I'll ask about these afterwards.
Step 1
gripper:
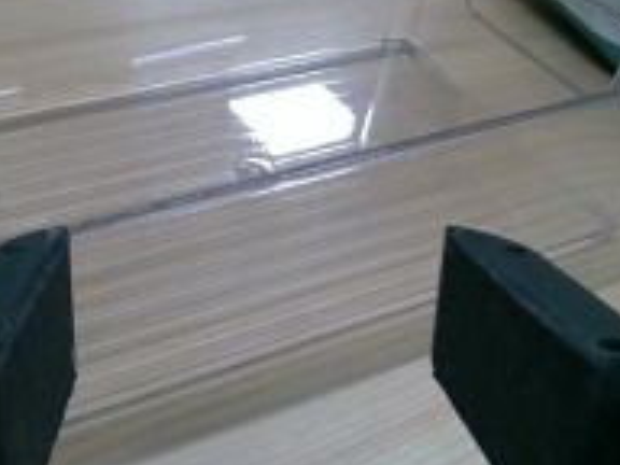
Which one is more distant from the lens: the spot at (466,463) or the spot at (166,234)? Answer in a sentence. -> The more distant is the spot at (166,234).
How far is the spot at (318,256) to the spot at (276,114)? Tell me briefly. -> Estimated: 8.7cm.
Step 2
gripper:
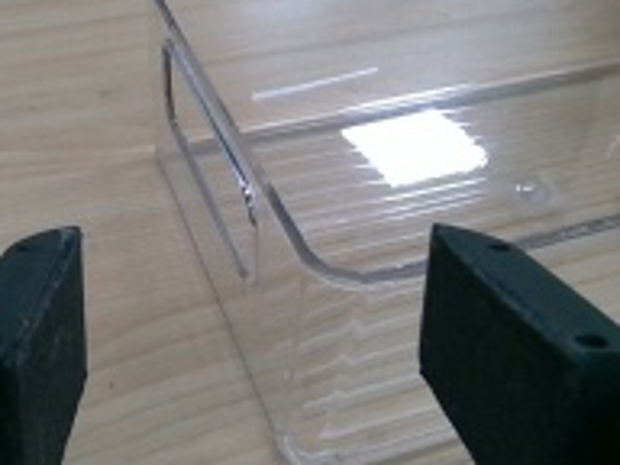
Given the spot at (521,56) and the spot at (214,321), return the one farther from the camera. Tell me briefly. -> The spot at (521,56), by depth.
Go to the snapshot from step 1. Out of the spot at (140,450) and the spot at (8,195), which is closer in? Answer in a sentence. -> That's the spot at (140,450).
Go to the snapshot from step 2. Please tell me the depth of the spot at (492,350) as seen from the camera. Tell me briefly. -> Looks like 9.0cm.
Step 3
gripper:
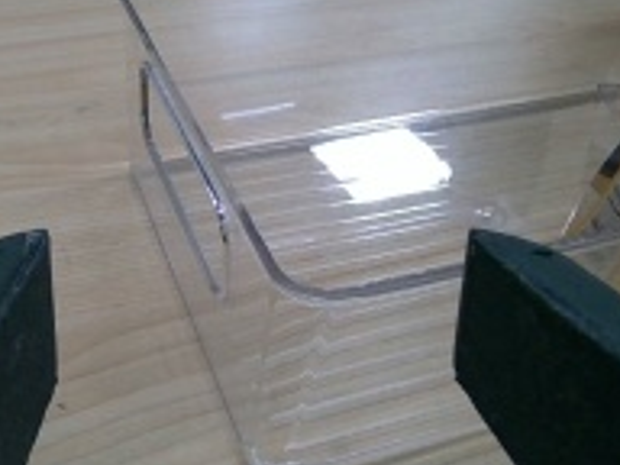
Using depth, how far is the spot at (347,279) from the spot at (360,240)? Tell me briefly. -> Approximately 2.2cm.
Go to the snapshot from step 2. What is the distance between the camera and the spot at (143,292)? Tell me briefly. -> Somewhere near 22.9cm.
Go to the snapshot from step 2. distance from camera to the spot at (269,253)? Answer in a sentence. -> The camera is 15.8cm from the spot at (269,253).
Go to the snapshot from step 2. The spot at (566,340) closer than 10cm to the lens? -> yes
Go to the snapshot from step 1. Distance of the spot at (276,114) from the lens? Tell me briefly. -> Estimated at 31.9cm.
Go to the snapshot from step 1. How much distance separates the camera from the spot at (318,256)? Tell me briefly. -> Around 26.1cm.
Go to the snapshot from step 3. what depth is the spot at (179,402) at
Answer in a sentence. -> It's 20.8cm away.
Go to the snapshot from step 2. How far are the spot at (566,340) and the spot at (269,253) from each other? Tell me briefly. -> approx 8.7cm
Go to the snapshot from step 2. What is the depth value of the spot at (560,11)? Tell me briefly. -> About 32.6cm from the camera.
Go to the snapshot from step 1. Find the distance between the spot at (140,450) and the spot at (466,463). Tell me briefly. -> ~9.4cm
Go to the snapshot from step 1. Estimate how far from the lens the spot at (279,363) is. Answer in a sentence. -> It's about 22.5cm away.
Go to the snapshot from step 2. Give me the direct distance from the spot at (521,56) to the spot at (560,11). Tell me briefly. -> Straight line: 2.4cm.
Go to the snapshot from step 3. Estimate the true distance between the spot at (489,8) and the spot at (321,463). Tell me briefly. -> 21.0cm or so.
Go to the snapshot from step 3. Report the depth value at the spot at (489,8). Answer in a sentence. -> That's 31.6cm.
